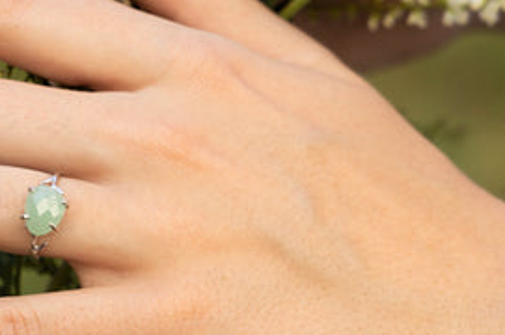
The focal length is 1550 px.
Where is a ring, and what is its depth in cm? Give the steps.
Pixel: (43, 213)
Opposite edges: (32, 255), (54, 174)
Size in the image = √((54 - 32)² + (255 - 174)²) = 84 px
Actual size ≈ 1.7 cm
Depth = focal length × actual size / size in the image = 1550 × 1.7 / 84 = 31.4 cm
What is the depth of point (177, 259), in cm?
31.9
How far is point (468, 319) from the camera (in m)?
0.32
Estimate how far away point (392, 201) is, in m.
0.33
